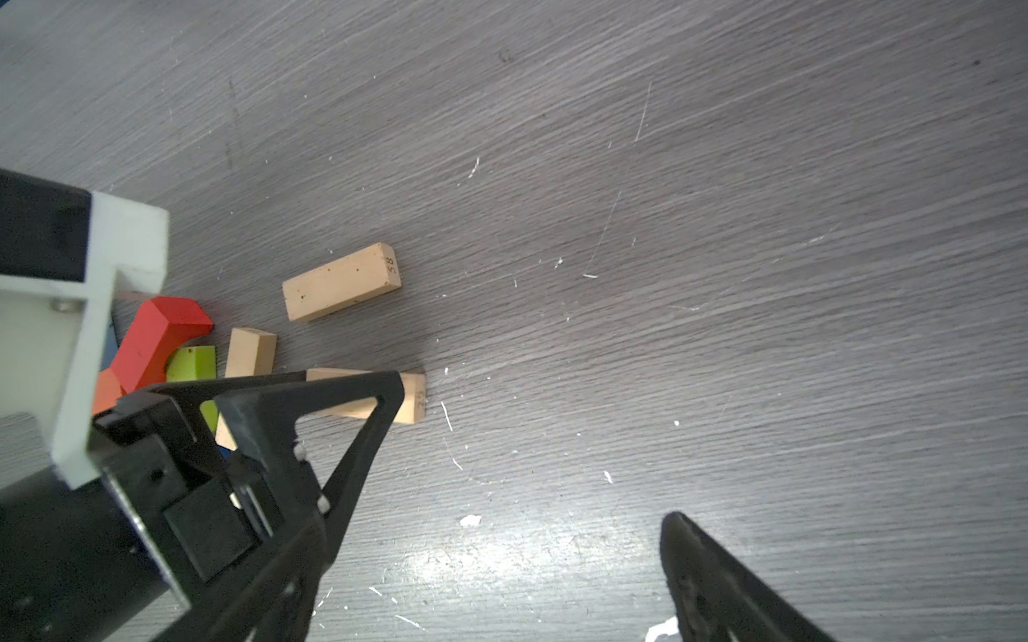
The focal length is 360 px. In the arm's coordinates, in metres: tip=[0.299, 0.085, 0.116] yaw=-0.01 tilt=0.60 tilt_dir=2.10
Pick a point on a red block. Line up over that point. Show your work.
Red block: pixel (169, 322)
Going straight down, the gripper lands at: (557, 430)
Gap right in the picture ~ -0.245 m
Gap up in the picture ~ 0.057 m
Picture right, in the arm's axes = (cos(yaw), sin(yaw)) = (cos(-0.01), sin(-0.01)) = (1.000, -0.010)
Picture up, in the arm's axes = (-sin(yaw), cos(yaw)) = (0.010, 1.000)
Move = gap right * picture right + gap up * picture up = -0.245 * (1.000, -0.010) + 0.057 * (0.010, 1.000) = (-0.244, 0.059) m
Target = tip + move = (0.299, 0.085) + (-0.244, 0.059) = (0.055, 0.144) m
Length of the move = sqrt((-0.244)**2 + 0.059**2) = 0.251 m
Already lined up (within 0.02 m)? 0.251 >= 0.02, so no
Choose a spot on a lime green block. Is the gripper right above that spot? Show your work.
Lime green block: pixel (194, 362)
Going straight down, the gripper lands at: (557, 430)
Gap right in the picture ~ -0.242 m
Gap up in the picture ~ 0.032 m
Picture right, in the arm's axes = (cos(yaw), sin(yaw)) = (cos(-0.01), sin(-0.01)) = (1.000, -0.010)
Picture up, in the arm's axes = (-sin(yaw), cos(yaw)) = (0.010, 1.000)
Move = gap right * picture right + gap up * picture up = -0.242 * (1.000, -0.010) + 0.032 * (0.010, 1.000) = (-0.242, 0.034) m
Target = tip + move = (0.299, 0.085) + (-0.242, 0.034) = (0.057, 0.119) m
Length of the move = sqrt((-0.242)**2 + 0.034**2) = 0.244 m
Lined up (within 0.02 m)? 0.244 >= 0.02, so no
